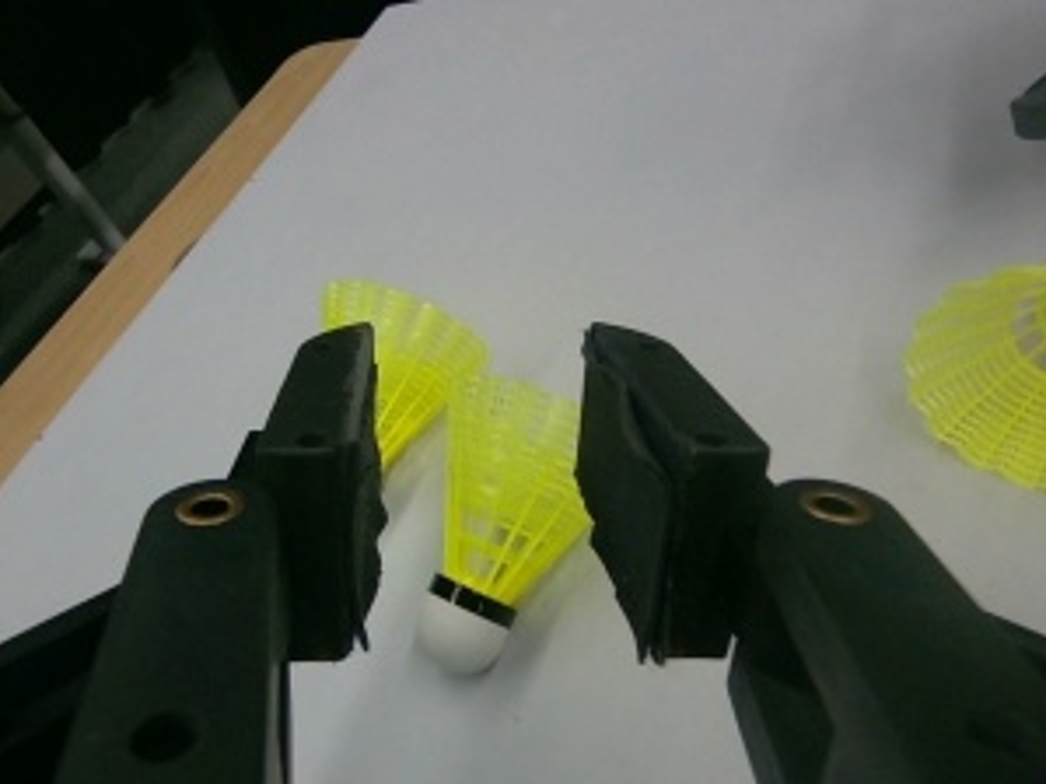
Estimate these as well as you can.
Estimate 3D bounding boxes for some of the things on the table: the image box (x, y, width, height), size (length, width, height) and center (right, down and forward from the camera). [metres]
1. yellow shuttlecock: [420, 374, 171, 298], [0.067, 0.036, 0.057], [-0.004, 0.042, 0.215] m

